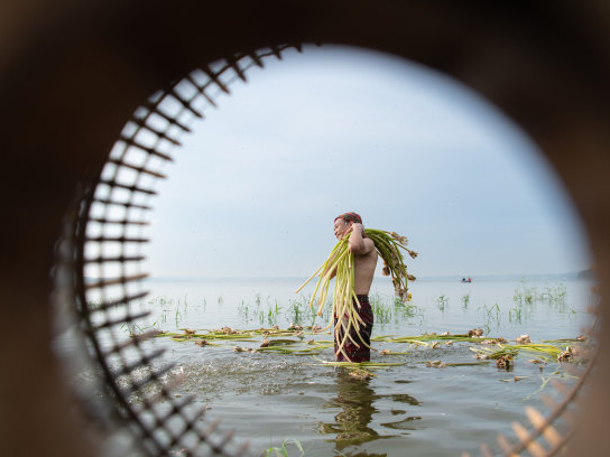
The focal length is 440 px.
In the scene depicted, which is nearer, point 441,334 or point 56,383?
point 56,383

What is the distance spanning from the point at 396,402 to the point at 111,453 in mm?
3328

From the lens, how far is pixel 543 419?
1.31 m

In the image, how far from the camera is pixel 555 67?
3.38 ft

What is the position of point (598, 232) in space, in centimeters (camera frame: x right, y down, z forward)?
(72, 1, 107)

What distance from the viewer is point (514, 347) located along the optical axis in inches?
257

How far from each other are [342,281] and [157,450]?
4049 millimetres

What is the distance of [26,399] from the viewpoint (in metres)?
1.11

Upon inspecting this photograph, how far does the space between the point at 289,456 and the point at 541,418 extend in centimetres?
202

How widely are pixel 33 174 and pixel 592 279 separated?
1.47 meters

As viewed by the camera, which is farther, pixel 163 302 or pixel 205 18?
pixel 163 302

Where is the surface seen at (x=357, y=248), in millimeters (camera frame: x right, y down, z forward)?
(647, 243, 5441)

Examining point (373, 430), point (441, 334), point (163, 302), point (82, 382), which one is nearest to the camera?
point (82, 382)

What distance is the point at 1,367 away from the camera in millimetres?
1077

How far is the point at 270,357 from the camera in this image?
6521 mm

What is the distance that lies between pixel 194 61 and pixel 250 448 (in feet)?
8.65

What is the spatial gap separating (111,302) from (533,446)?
1.58 m

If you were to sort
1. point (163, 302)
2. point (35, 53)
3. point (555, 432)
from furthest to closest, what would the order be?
1. point (163, 302)
2. point (555, 432)
3. point (35, 53)

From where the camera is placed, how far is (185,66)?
1.30m

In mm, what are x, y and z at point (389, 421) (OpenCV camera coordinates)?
(691, 1575, 3573)

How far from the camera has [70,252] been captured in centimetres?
144

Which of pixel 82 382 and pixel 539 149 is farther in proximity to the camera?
pixel 82 382

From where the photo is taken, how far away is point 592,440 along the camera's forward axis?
1024 mm
